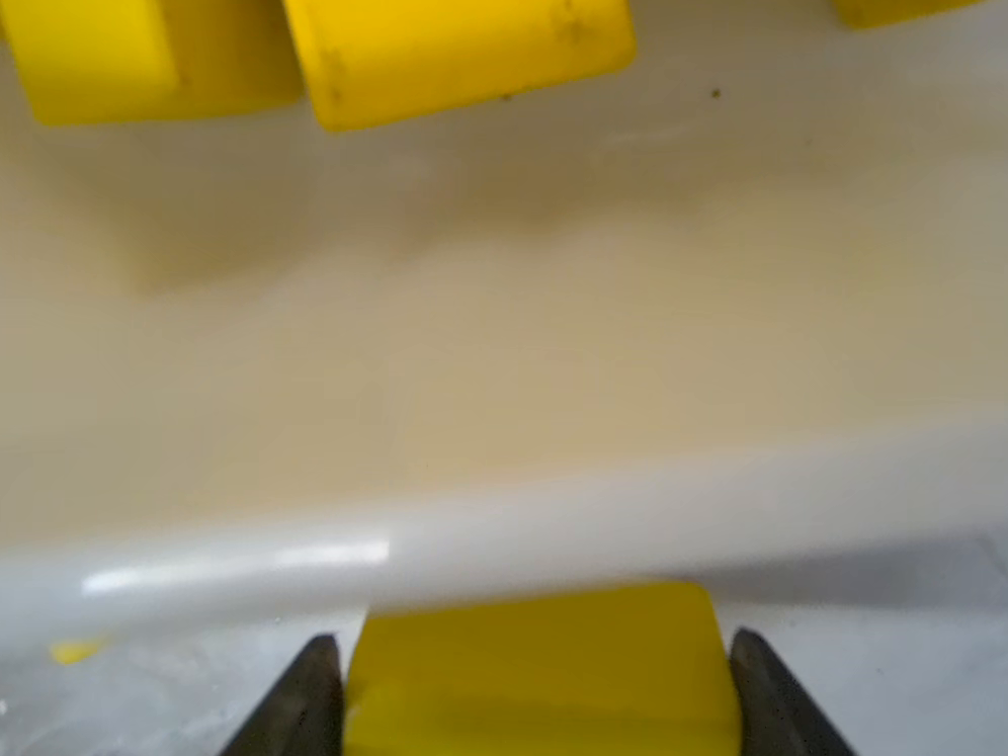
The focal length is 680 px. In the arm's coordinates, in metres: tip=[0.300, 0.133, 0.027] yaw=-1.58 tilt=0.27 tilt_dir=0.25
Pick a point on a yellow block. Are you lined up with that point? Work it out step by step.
Yellow block: at (535, 742)
Where the gripper would land: (540, 672)
Error right in the picture ≈ 0.001 m
Error up in the picture ≈ 0.003 m
Picture right, in the arm's axes = (cos(yaw), sin(yaw)) = (cos(-1.58), sin(-1.58)) = (-0.009, -1.000)
Picture up, in the arm's axes = (-sin(yaw), cos(yaw)) = (1.000, -0.009)
Move = error right × picture right + error up × picture up = 0.001 × (-0.009, -1.000) + 0.003 × (1.000, -0.009) = (0.003, -0.001) m
Goal = tip + move = (0.300, 0.133) + (0.003, -0.001) = (0.303, 0.132) m
Length of the move = √(0.003² + (-0.001)²) = 0.003 m
Lined up (within 0.02 m)? 0.003 < 0.02, so yes
